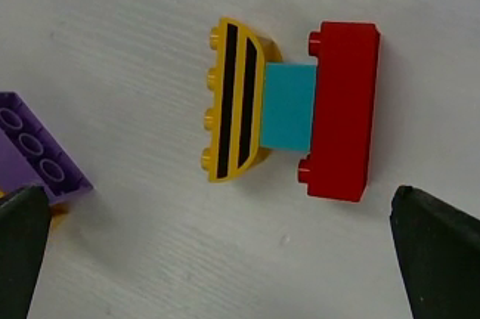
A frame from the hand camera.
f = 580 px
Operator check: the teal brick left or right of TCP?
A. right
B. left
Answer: A
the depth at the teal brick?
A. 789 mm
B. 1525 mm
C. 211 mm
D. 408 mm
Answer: C
